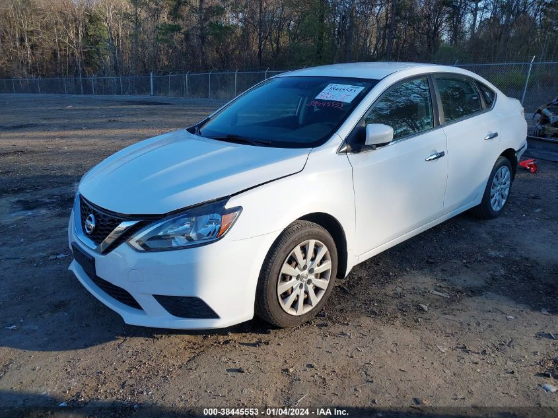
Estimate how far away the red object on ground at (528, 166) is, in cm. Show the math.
Opposite edges: (519, 165), (537, 165)
True span: about 28.3 cm
Apparent span = 537 - 519 = 18 px
Focal length: about 470 px
Depth = focal length * true span / apparent span = 470 * 28.3 / 18 = 738.9 cm
